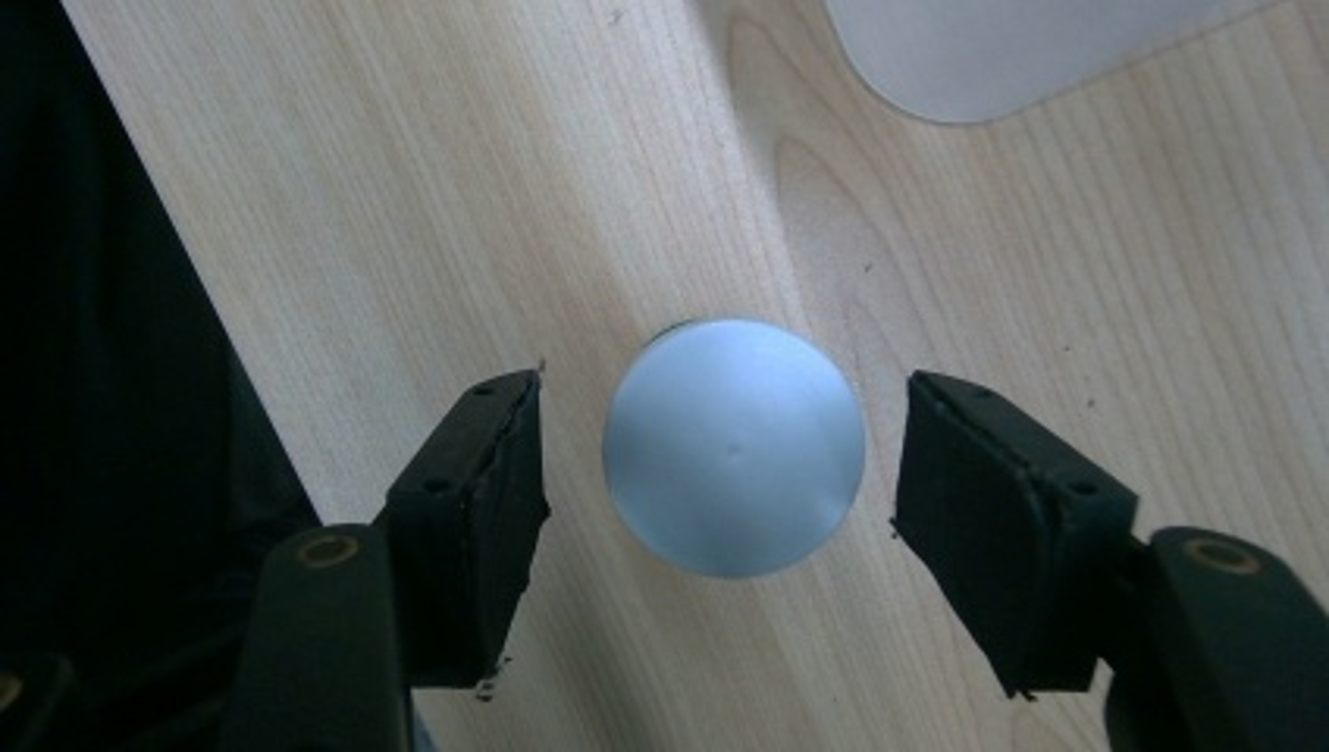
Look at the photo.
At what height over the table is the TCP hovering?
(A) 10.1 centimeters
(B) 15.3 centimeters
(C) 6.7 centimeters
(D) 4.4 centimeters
D
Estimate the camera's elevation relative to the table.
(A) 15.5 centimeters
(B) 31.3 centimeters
A
